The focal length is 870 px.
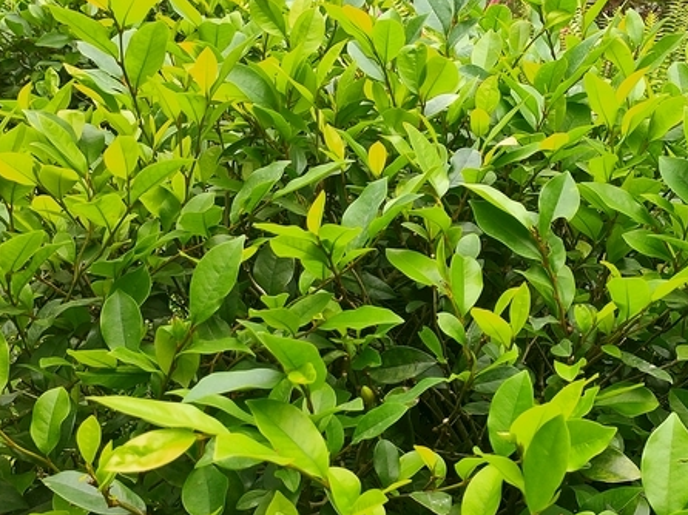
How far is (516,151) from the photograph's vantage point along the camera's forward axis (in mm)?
1215

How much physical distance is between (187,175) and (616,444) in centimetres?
70

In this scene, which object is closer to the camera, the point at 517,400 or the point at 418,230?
the point at 517,400

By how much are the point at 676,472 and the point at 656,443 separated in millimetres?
35

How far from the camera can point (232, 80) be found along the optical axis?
1336 millimetres

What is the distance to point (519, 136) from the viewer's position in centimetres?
129

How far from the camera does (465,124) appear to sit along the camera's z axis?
1431 millimetres

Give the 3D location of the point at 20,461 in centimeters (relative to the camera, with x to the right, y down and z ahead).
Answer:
(-40, 26, 119)

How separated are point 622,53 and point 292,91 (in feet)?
1.83

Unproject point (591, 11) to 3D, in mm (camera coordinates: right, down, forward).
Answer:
(504, -500, 1755)

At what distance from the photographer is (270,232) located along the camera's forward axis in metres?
1.16

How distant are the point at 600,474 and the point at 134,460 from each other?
1.59ft

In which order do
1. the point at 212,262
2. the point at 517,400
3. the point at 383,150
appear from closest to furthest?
the point at 517,400 → the point at 212,262 → the point at 383,150

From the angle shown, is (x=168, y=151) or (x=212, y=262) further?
(x=168, y=151)

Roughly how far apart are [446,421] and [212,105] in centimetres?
60

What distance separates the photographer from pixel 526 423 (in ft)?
2.65

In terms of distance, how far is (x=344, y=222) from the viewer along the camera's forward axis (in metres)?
1.12

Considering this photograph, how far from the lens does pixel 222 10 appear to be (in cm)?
218

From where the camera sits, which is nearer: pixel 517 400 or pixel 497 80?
pixel 517 400

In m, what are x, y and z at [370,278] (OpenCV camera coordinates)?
(0.04, 0.03, 1.23)

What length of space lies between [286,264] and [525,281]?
329 millimetres

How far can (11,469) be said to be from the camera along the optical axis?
1193mm

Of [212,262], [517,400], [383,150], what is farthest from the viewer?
[383,150]
